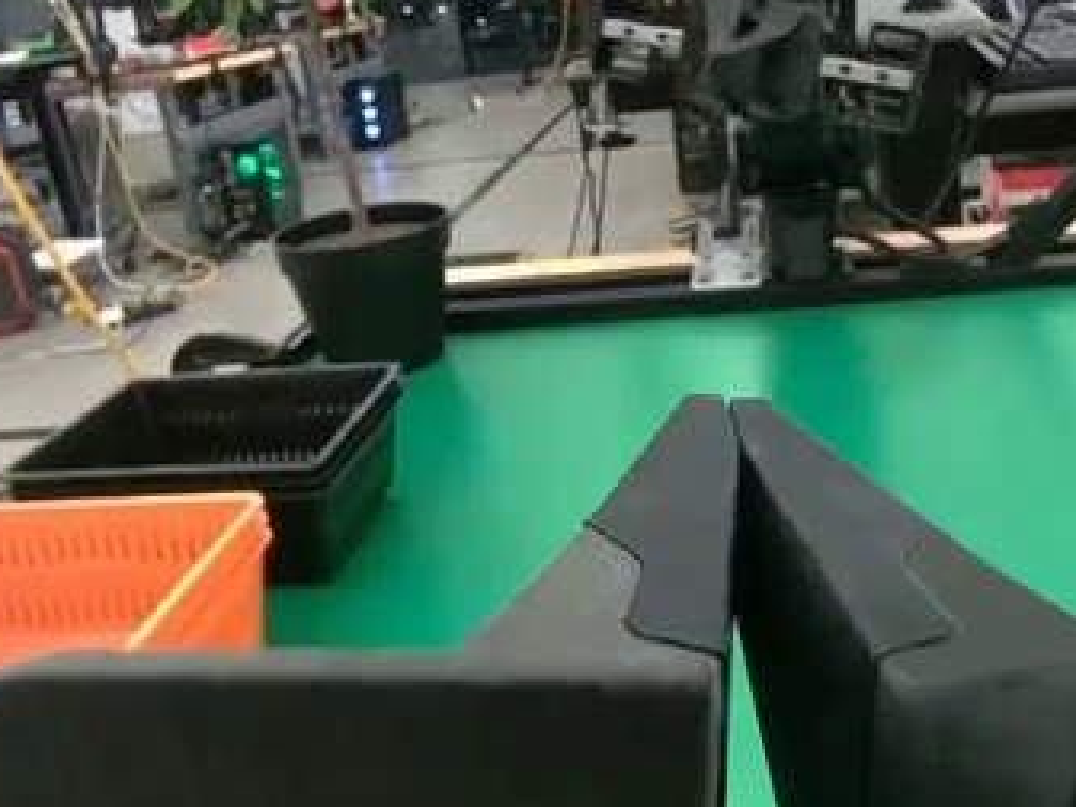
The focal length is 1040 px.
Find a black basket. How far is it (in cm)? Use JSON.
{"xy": [273, 430], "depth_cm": 54.5}
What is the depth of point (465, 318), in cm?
77.7
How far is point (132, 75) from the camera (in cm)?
385.3
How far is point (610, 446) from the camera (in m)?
0.565
